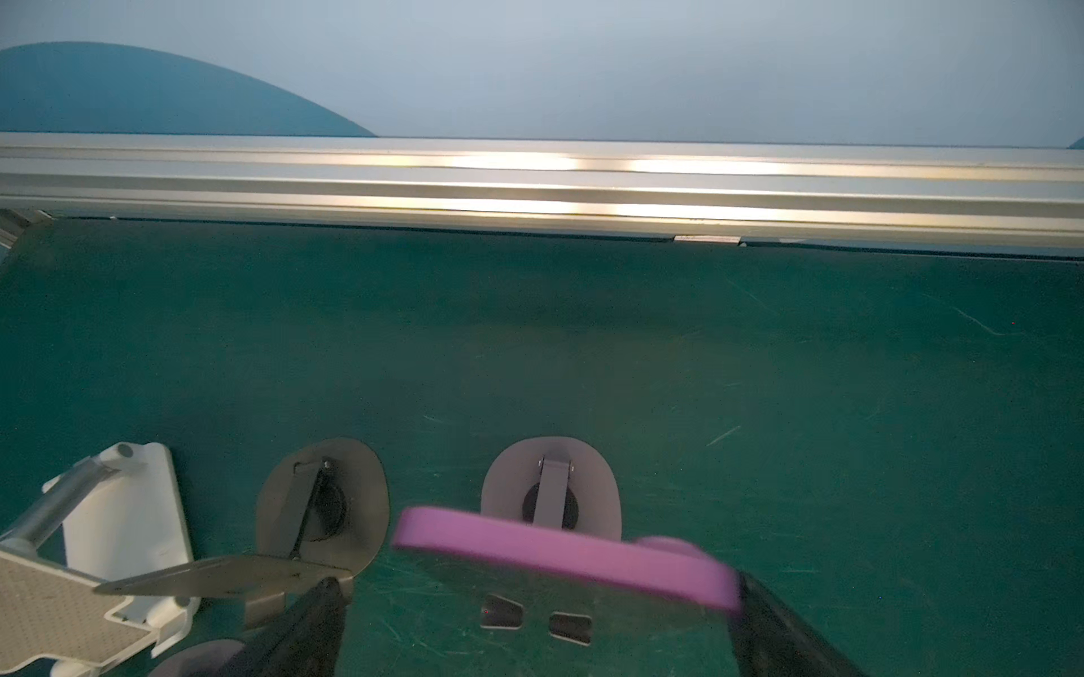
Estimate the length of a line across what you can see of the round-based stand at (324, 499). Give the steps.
Real size ≈ 8.4 cm
Endpoints: (263, 485), (388, 515)
Size in pixels = √((388 - 263)² + (515 - 485)²) = 129 px
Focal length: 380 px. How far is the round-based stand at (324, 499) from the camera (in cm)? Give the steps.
Distance from the camera = focal length × real size / size in pixels = 380 × 8.4 / 129 = 24.7 cm
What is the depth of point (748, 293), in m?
0.263
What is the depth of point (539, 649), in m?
0.202
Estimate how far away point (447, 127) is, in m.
0.222
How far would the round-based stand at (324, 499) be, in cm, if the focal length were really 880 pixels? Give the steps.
Distance from the camera = focal length × real size / size in pixels = 880 × 8.4 / 129 = 57.3 cm
